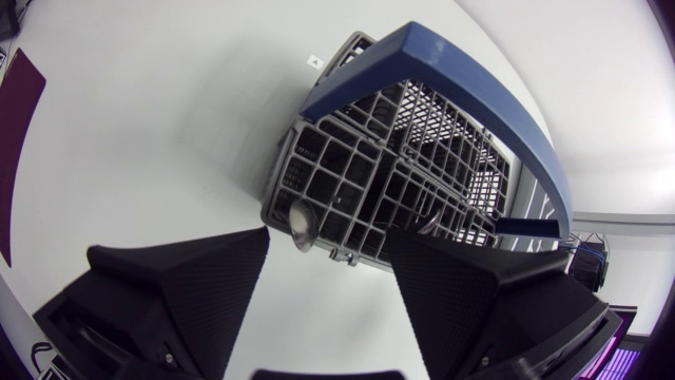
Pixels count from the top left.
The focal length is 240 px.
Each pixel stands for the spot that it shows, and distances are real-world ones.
[INFO] straight-line distance the spot at pixel x=190, y=35 to the spot at pixel x=228, y=163: 0.168m.
[INFO] depth reading for the spot at pixel x=367, y=316: 0.276m.
[INFO] the spot at pixel x=445, y=174 distance from lens: 0.171m.
[INFO] the spot at pixel x=228, y=163 camera range: 0.233m.
[INFO] Euclidean the spot at pixel x=134, y=120–the spot at pixel x=203, y=184: 0.114m.
[INFO] the spot at pixel x=203, y=184 z distance from camera: 0.223m.
